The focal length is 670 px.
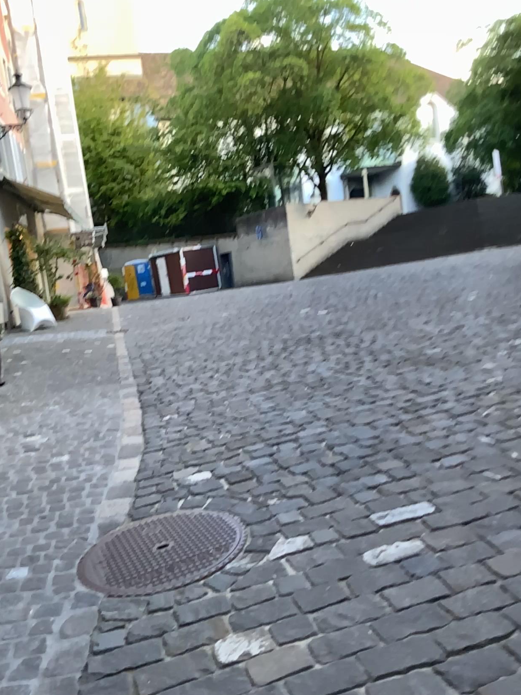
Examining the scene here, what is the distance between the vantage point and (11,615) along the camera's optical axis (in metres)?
2.42

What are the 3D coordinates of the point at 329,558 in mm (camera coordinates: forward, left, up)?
(2490, -252, -779)

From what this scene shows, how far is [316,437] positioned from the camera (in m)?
3.84

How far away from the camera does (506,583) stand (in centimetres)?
218

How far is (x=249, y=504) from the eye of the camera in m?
3.10

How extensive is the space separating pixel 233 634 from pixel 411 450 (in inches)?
62.4

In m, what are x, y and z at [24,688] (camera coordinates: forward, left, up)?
(2.00, 0.71, -1.02)

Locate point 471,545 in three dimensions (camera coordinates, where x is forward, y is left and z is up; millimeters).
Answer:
(2421, -755, -709)

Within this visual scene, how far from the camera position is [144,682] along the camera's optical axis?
6.49 ft

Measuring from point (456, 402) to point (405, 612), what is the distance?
2.14 m

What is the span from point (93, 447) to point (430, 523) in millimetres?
2399

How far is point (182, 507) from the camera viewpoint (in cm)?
320

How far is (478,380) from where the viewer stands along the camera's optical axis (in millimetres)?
4422

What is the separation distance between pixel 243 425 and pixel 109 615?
204cm

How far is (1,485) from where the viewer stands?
3733 millimetres

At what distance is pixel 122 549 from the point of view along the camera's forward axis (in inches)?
112
